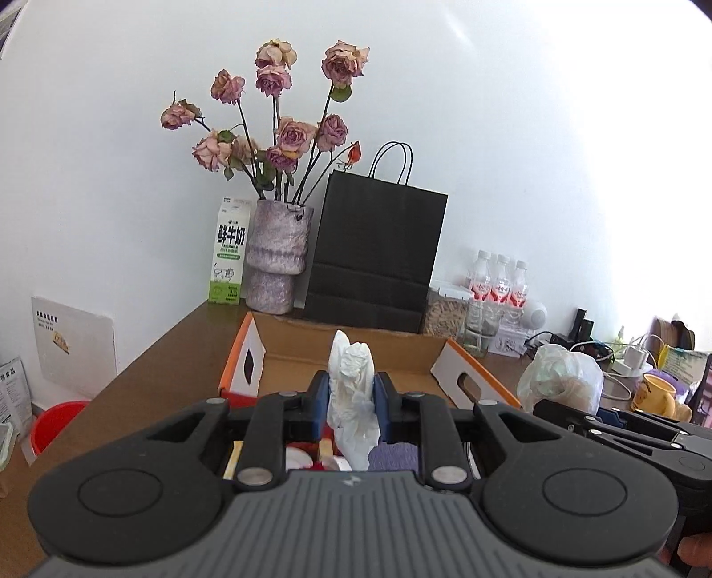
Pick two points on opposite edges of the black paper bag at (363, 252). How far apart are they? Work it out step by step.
Physical size ~ 25.0 cm
Edge pixels: (316, 243), (432, 266)
Size in pixels = sqrt((432 - 316)**2 + (266 - 243)**2) = 118 px
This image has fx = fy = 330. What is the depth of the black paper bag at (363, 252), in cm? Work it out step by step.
Distance = focal length * physical size / size in pixels = 330 * 25.0 / 118 = 69.9 cm
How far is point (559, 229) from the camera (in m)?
0.815
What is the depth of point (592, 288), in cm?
86.6
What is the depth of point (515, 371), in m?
0.651
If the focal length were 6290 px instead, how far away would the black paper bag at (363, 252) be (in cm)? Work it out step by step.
Distance = focal length * physical size / size in pixels = 6290 * 25.0 / 118 = 1332.6 cm
